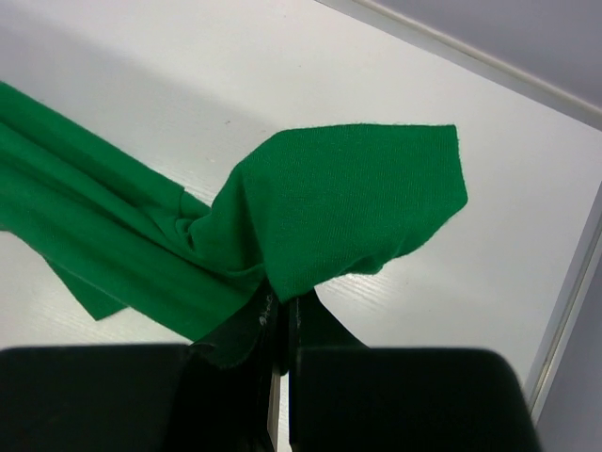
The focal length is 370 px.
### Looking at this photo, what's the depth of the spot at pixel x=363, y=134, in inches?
4.4 inches

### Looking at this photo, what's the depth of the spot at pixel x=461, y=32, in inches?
18.3 inches

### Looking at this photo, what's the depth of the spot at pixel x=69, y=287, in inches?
16.2 inches

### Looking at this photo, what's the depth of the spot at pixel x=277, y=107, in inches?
17.7 inches

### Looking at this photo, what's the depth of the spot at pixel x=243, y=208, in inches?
4.8 inches

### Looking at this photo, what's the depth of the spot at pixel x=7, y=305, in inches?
16.2 inches

